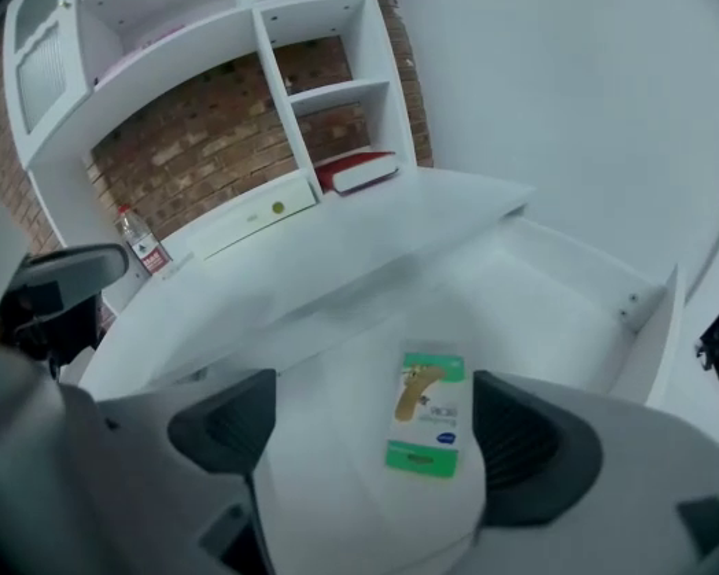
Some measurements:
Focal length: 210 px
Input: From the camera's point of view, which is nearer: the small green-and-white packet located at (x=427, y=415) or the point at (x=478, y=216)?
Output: small green-and-white packet located at (x=427, y=415)
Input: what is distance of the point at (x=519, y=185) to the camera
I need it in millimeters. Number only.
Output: 289
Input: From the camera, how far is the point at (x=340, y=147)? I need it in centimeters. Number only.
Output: 70.5
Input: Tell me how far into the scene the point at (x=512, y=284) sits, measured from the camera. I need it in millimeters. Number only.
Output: 295
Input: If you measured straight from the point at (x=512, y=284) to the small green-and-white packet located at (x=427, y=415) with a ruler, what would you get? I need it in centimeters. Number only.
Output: 24.9
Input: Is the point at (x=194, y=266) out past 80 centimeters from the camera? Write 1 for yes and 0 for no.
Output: 0
